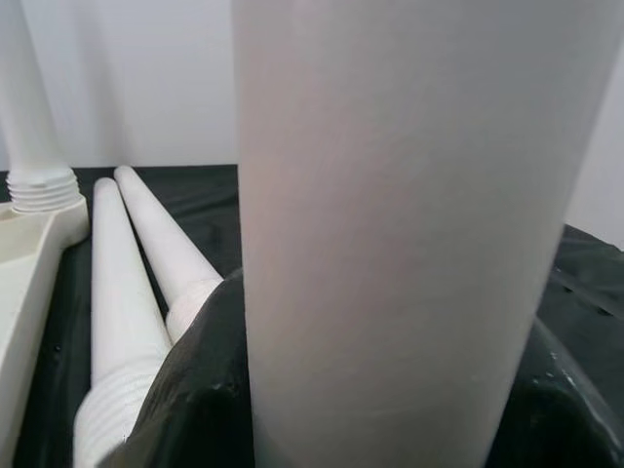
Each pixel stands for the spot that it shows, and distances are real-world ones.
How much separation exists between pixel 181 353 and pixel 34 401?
0.207 meters

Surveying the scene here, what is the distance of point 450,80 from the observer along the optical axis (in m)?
0.045

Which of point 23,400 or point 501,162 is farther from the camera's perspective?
point 23,400

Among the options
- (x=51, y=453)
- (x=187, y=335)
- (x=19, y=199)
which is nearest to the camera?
(x=187, y=335)

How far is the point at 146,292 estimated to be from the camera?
25.0cm

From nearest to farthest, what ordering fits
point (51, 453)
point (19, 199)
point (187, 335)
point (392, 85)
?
1. point (392, 85)
2. point (187, 335)
3. point (51, 453)
4. point (19, 199)

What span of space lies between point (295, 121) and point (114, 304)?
0.726 ft

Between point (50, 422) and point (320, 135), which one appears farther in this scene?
point (50, 422)

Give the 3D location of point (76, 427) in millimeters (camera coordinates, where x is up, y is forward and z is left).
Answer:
(-81, 161, 98)

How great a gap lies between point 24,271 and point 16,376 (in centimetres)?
15.8

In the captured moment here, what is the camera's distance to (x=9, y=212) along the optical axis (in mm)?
340

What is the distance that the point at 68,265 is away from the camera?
1.136 feet

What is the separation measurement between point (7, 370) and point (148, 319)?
6.5 cm

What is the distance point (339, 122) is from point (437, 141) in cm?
1.2

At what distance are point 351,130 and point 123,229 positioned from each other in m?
0.338

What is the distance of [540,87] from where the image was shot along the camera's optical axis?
4.6cm

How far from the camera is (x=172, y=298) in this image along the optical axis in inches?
9.64

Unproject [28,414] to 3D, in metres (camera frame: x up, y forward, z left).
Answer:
(-0.094, 0.199, 0.145)

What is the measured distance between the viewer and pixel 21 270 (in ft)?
1.039

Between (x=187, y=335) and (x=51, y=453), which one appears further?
(x=51, y=453)

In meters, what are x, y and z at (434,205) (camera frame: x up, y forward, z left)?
(0.003, 0.050, -0.015)

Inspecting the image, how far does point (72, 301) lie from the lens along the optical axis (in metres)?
0.298

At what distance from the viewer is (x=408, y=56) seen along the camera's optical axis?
4.4cm
